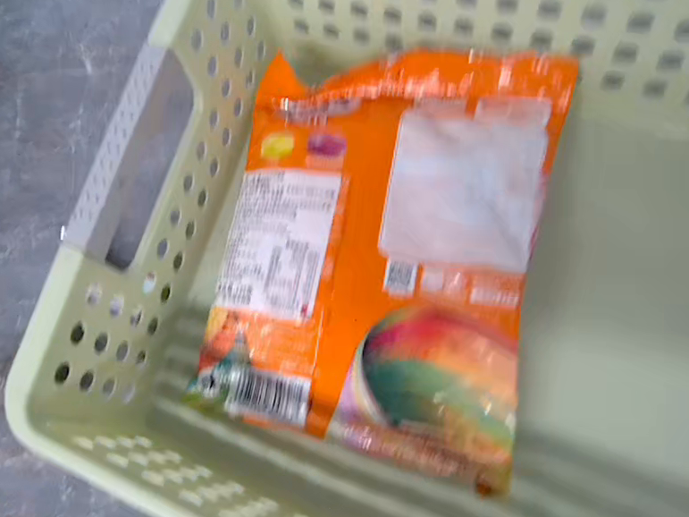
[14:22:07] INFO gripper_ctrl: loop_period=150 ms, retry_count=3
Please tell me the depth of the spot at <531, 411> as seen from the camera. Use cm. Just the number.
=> 25
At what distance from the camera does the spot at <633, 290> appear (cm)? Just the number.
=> 26
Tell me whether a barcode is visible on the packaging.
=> Yes, there is one.
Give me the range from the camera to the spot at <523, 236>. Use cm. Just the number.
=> 24
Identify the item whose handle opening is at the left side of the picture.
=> It is a pale green plastic basket with small holes in its sides.
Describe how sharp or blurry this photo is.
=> The photo is blurry, so the small printed text is hard to read.
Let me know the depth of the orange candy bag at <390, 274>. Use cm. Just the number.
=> 24
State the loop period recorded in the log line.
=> The loop period recorded is 150 ms.
